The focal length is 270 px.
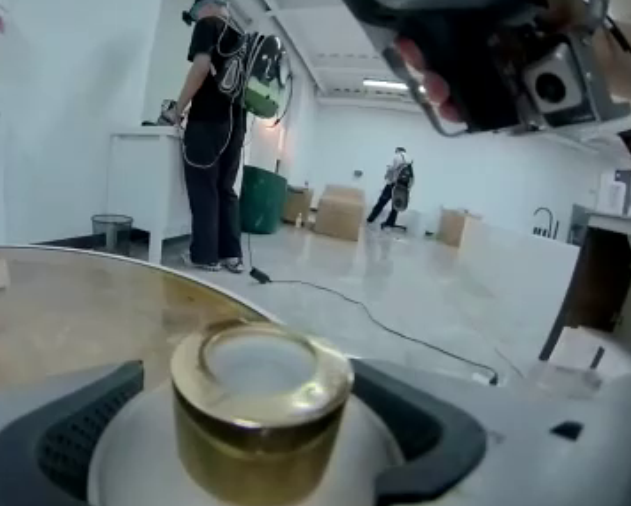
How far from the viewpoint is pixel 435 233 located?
5.790 m

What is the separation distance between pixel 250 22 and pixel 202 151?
280.8 cm

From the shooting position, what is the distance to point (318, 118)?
5320mm

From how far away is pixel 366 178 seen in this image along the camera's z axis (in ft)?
18.341

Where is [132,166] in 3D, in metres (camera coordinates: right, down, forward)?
(-1.091, -0.528, 1.306)

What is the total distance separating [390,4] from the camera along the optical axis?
82 mm

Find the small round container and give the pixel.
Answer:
(257, 405)

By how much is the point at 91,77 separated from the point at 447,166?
19.840 ft

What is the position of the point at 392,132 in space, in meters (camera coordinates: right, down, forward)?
(1.674, -2.445, 5.321)

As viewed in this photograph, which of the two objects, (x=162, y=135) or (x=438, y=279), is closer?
(x=162, y=135)

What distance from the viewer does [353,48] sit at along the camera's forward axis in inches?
155.29

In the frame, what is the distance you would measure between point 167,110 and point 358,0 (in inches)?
63.81

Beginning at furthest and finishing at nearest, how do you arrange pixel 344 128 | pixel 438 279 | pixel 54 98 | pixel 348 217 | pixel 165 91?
pixel 344 128 → pixel 348 217 → pixel 438 279 → pixel 165 91 → pixel 54 98

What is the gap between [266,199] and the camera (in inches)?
108.64

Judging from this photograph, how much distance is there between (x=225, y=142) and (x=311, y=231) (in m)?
2.428

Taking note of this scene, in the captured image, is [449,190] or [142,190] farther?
[449,190]

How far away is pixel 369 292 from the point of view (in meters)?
1.887

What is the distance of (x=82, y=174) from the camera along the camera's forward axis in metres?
1.156
